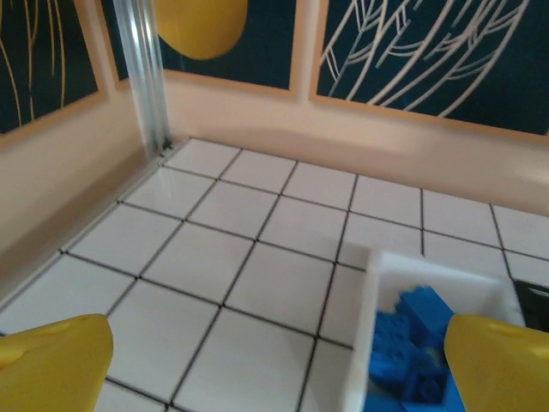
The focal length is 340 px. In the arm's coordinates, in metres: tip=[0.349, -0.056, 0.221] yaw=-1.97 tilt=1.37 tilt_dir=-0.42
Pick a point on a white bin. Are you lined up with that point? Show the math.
White bin: pixel (485, 295)
Where the gripper would land if lowered straight down: below the image
Offset right in the image ≈ 0.196 m
Offset up in the image ≈ 0.133 m
Image right, in the arm's axes = (cos(yaw), sin(yaw)) = (cos(-1.97), sin(-1.97)) = (-0.389, -0.921)
Image up, in the arm's axes = (-sin(yaw), cos(yaw)) = (0.921, -0.389)
Move = offset right × image right + offset up × image up = 0.196 × (-0.389, -0.921) + 0.133 × (0.921, -0.389) = (0.046, -0.232) m
New position = tip + move = (0.349, -0.056) + (0.046, -0.232) = (0.395, -0.288) m
Length of the move = √(0.046² + (-0.232)²) = 0.237 m
Lined up (within 0.02 m)? 0.237 ≥ 0.02, so no
